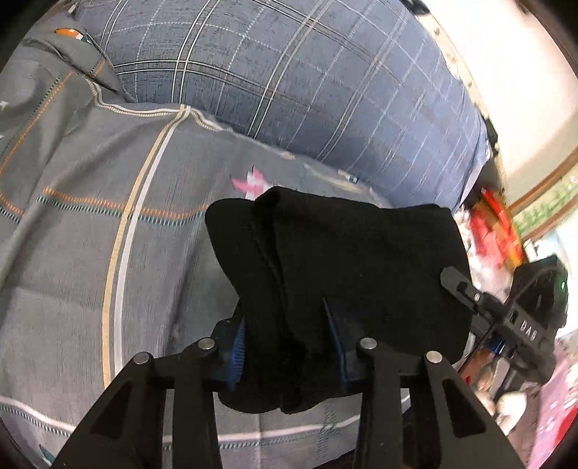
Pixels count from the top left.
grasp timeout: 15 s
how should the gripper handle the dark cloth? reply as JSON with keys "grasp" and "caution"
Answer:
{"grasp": "pinch a raised fold or edge and lift slowly", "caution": "avoid catching the fabric underneath"}
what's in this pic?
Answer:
A bunched-up black cloth lies on grey-blue fabric with contrasting stitching, with dark gripper fingers reaching in from the bottom and right.
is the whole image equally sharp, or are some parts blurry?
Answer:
The middle is fairly sharp, but the edges look softer, especially the background at the right.
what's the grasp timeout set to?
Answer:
The grasp timeout is 15 s.
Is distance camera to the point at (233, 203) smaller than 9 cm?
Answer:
nope
